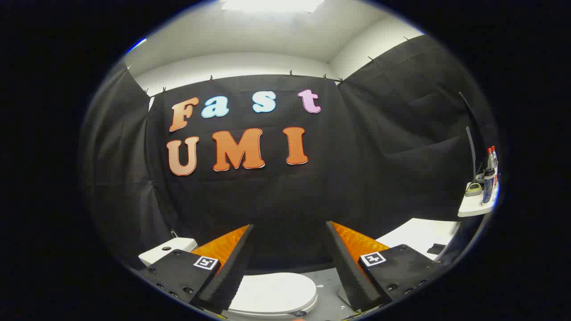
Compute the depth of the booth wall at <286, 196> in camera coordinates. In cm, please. About 107.5 centimetres.
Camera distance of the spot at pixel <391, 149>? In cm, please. About 99.5 centimetres.
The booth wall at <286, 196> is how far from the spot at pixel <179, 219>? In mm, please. About 990 millimetres.
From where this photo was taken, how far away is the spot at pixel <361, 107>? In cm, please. About 125.2 centimetres.
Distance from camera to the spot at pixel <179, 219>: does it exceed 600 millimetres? Yep.
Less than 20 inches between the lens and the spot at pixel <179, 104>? Nope.
